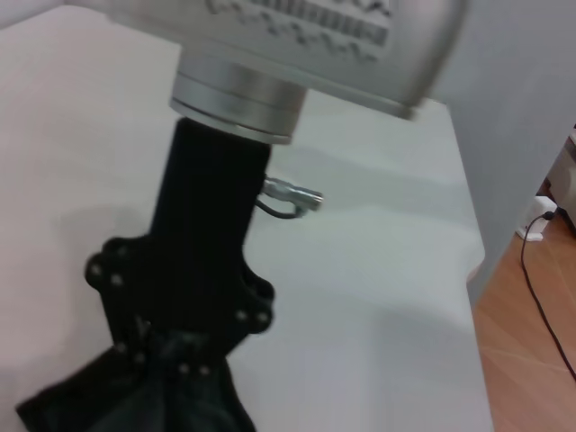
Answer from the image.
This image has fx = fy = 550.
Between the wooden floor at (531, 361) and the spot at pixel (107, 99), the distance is 130.3 centimetres.
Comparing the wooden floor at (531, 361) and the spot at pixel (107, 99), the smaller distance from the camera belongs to the spot at pixel (107, 99).
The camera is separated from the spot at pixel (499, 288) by 168.9 centimetres.
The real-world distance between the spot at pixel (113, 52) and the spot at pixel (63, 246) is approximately 39.7 centimetres.
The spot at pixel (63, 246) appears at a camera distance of 39.0 centimetres.
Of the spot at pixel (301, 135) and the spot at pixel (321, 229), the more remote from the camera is the spot at pixel (301, 135).
